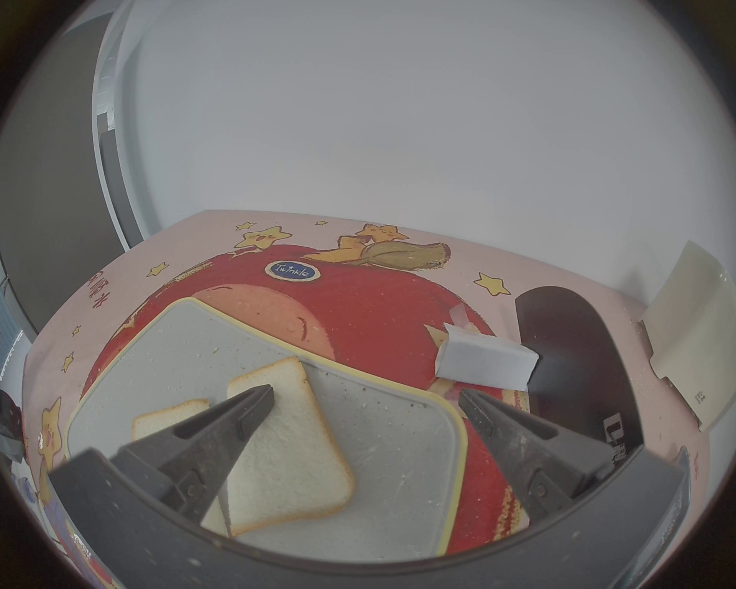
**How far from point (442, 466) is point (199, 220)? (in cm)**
Estimated: 57.9 cm.

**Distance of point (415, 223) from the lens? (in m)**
It's roughly 0.303 m from the lens.

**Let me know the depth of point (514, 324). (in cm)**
Depth: 15.3 cm.

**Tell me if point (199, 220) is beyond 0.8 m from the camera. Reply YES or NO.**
NO

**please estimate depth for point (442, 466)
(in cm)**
I'd estimate 7.4 cm.

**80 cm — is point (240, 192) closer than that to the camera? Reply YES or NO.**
YES

